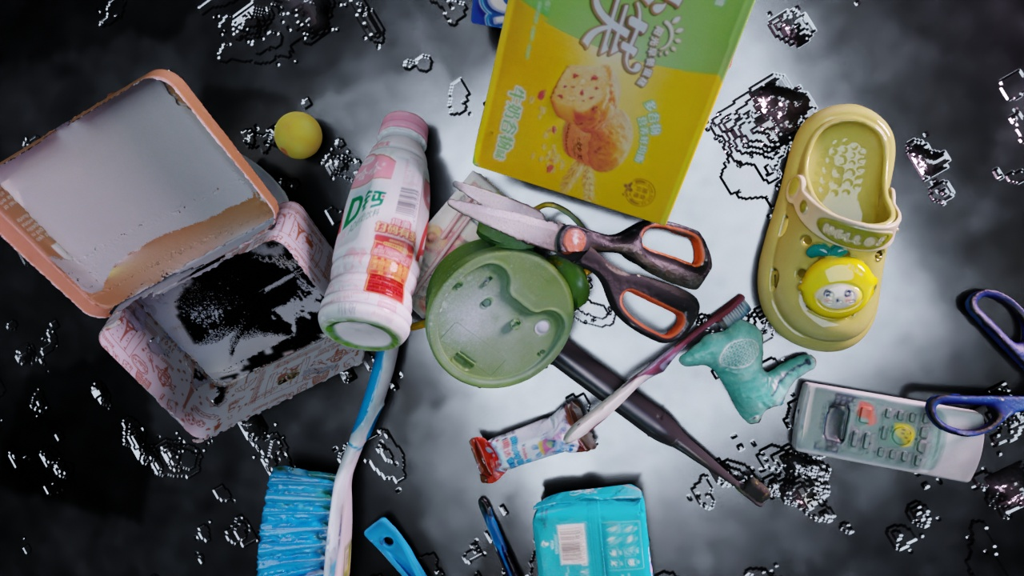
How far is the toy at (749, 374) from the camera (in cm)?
58.3
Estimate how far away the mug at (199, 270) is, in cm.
63.6
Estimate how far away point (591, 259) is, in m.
0.54
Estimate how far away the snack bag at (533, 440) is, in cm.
62.2
